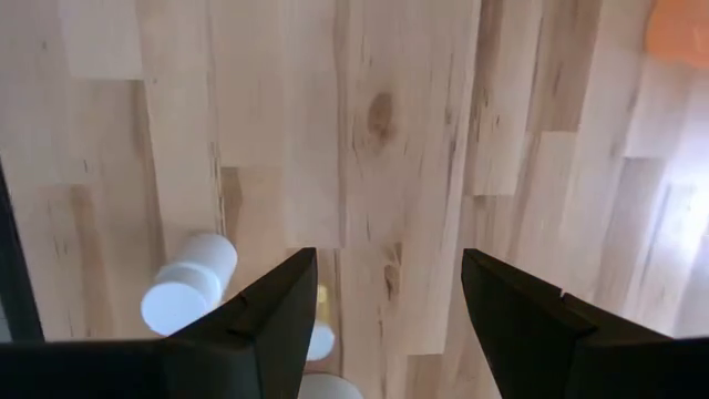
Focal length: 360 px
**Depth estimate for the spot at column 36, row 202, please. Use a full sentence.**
The camera sees the spot at column 36, row 202 at a depth of 23.4 centimeters.

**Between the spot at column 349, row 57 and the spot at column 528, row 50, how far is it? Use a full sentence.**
From the spot at column 528, row 50 to the spot at column 349, row 57 it is 12.7 centimeters.

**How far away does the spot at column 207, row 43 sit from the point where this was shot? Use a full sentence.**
The distance from the camera to the spot at column 207, row 43 comes out to 22.2 centimeters.

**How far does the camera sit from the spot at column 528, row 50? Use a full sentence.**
The camera is separated from the spot at column 528, row 50 by 25.0 centimeters.

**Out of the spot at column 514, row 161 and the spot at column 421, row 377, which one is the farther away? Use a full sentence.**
From the camera's viewpoint, the farther of the spot at column 514, row 161 and the spot at column 421, row 377 is the spot at column 421, row 377.

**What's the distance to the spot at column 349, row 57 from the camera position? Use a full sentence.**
The spot at column 349, row 57 has a depth from the camera of 23.5 centimeters.

